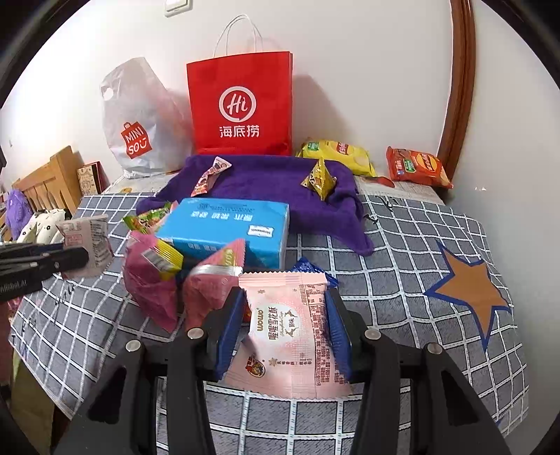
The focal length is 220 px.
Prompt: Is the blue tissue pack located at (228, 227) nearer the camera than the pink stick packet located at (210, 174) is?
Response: yes

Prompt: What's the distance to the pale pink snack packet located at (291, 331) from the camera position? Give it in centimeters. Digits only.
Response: 9.4

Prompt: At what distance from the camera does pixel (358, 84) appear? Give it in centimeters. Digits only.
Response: 43.1

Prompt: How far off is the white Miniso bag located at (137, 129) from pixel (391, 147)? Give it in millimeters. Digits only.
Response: 666

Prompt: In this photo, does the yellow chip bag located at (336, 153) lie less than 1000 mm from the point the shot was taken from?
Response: yes

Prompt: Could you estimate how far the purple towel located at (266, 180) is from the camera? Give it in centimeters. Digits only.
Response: 43.0

